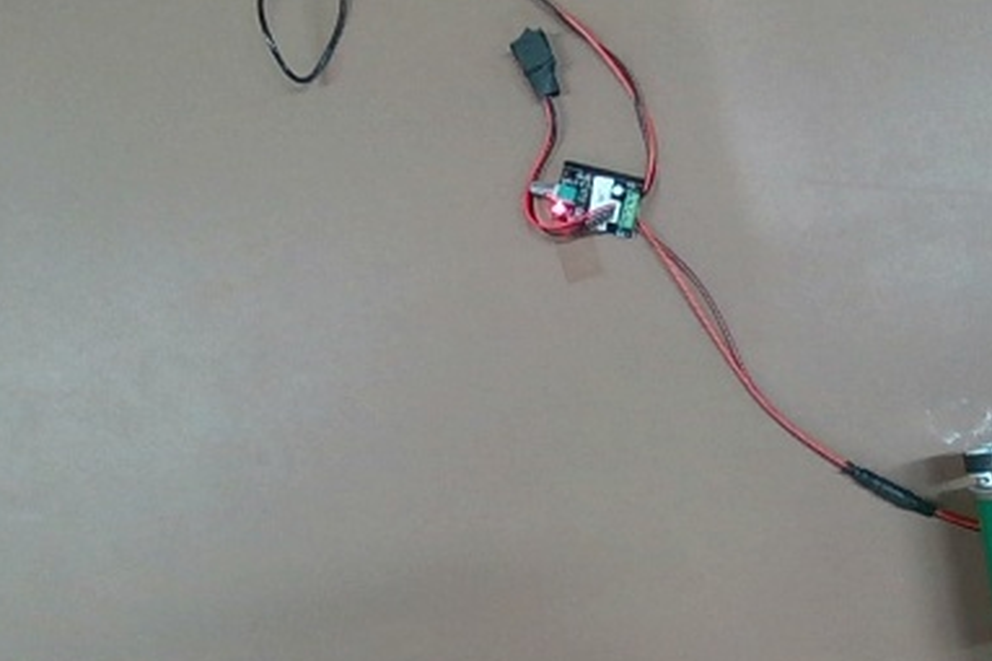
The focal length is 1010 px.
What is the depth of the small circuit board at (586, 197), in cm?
58.7
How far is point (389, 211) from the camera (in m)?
0.603
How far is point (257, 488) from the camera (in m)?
0.627
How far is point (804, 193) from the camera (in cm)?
58.6
